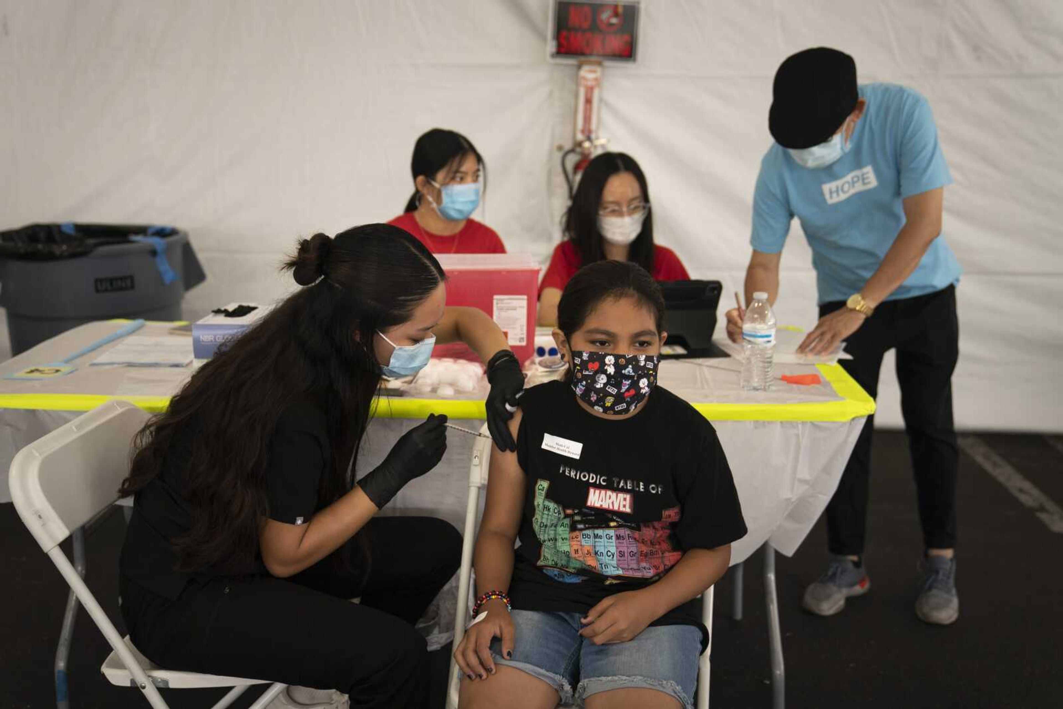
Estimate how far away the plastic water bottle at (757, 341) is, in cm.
210.2
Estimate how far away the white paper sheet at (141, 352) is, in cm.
227.0
